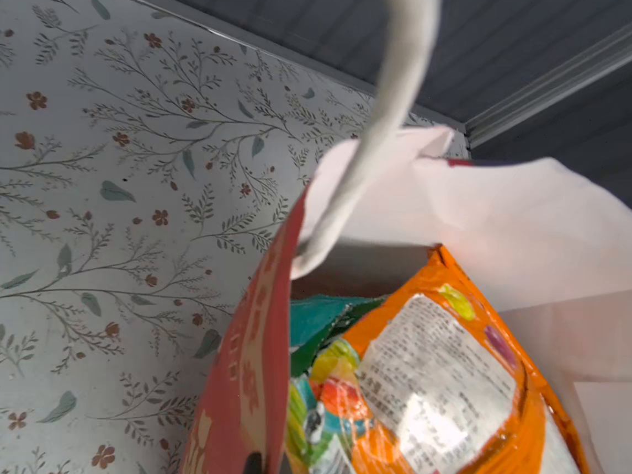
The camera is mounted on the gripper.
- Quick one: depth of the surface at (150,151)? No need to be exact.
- About 0.36 m
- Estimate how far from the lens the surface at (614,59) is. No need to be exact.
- About 0.68 m
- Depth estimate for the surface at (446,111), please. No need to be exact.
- About 0.79 m
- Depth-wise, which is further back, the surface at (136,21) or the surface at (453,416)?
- The surface at (136,21)
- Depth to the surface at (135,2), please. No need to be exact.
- About 0.40 m
